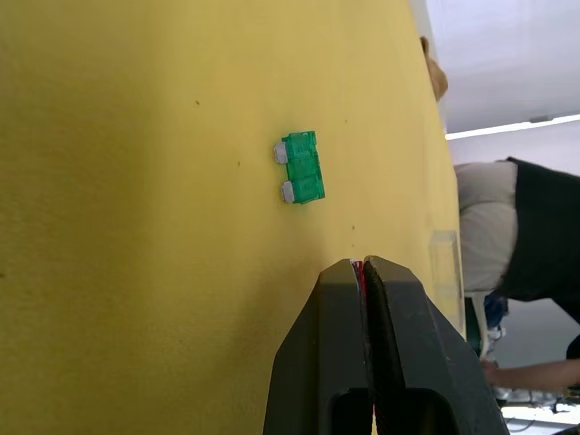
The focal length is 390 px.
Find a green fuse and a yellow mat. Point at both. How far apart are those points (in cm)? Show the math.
Green fuse: at (301, 167), depth ~ 11.9 cm
Yellow mat: at (151, 250), depth ~ 7.4 cm
Gap across the image ~ 3.6 cm
Depth gap = 11.9 - 7.4 = 4.5 cm
Total distance = sqrt(gap across the image**2 + depth gap**2) = sqrt(3.6**2 + 4.5**2) = 5.8 cm
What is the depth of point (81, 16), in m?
0.068
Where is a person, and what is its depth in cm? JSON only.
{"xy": [546, 250], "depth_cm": 89.7}
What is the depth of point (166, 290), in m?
0.076
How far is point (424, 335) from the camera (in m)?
0.065
